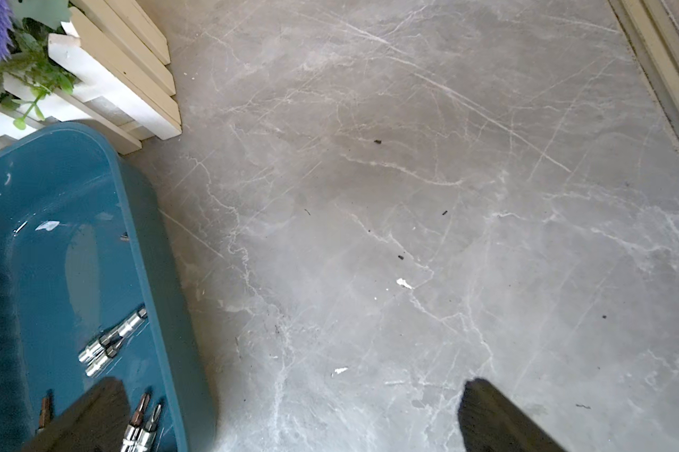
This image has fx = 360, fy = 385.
For alignment with the glossy teal plastic storage box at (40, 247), is a left correction of the hand required? (Y/N)
Answer: Y
How much approach distance remains between the fingertips and the glossy teal plastic storage box? Measure in inches.
Answer: 7.2 inches
